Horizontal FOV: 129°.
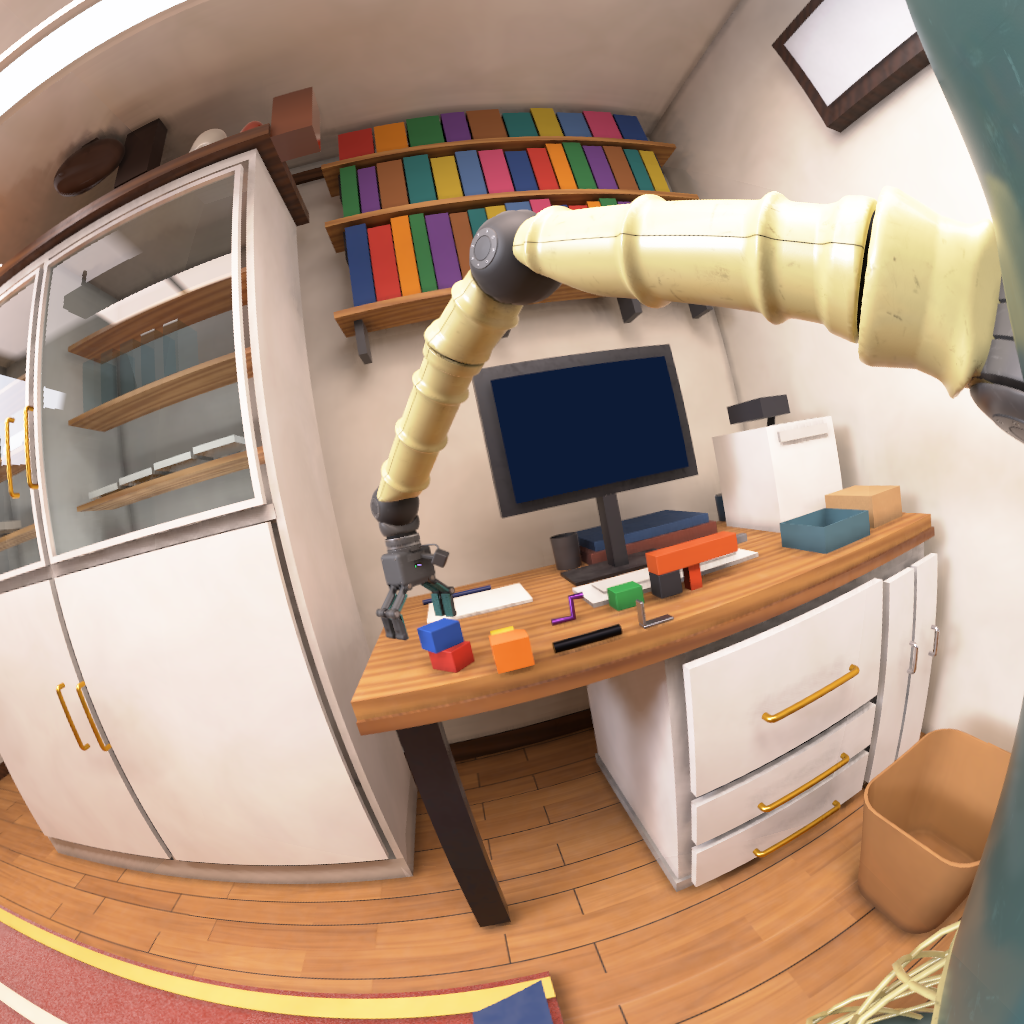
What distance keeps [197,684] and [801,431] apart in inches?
70.75

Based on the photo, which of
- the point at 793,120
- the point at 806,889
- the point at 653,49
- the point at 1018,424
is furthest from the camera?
the point at 653,49

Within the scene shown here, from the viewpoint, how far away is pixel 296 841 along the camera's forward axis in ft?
3.147

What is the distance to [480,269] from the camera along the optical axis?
44.5cm

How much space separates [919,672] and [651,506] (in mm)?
1180

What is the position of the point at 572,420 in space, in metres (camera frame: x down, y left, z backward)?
(-0.236, -0.156, -1.151)

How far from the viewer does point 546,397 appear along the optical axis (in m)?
1.139

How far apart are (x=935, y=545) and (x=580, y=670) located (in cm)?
117.1

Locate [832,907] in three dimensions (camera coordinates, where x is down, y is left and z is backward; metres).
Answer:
(0.912, -0.739, -0.571)

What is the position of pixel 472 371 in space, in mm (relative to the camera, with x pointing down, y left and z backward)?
(-185, 52, -577)

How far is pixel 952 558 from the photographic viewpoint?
86.9cm

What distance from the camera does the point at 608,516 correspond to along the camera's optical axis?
118.8cm

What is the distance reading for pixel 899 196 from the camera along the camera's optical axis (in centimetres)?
15.5

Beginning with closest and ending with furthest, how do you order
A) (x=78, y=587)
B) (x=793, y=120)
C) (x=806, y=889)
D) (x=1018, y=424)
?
(x=1018, y=424) → (x=806, y=889) → (x=78, y=587) → (x=793, y=120)

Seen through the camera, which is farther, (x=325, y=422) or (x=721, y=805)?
(x=325, y=422)

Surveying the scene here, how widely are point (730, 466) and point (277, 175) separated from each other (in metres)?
1.764

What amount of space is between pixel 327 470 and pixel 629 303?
4.229ft

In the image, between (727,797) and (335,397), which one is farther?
(335,397)

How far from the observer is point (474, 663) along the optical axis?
0.760m

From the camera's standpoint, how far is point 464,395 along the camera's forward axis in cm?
62.0

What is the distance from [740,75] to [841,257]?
1.814 m

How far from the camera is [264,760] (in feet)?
3.093

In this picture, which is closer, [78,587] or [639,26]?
[78,587]
